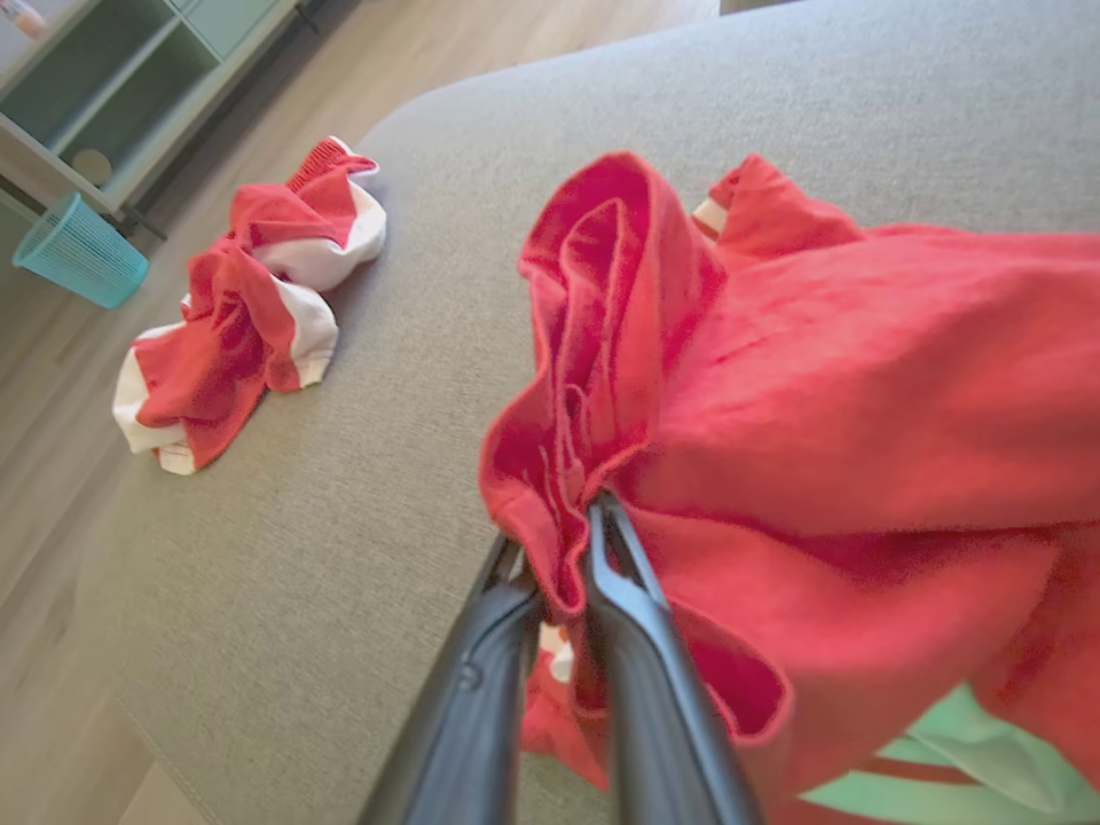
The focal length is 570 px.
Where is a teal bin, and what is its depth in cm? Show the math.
Position in the image: (79, 251)
Opposite edges: (57, 284), (113, 228)
Apparent span = √((113 - 57)² + (284 - 228)²) = 79 px
Real span ≈ 21.4 cm
Depth = focal length × real span / apparent span = 570 × 21.4 / 79 = 154.4 cm
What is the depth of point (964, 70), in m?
0.202
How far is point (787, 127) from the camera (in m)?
0.227
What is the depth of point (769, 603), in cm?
10.0
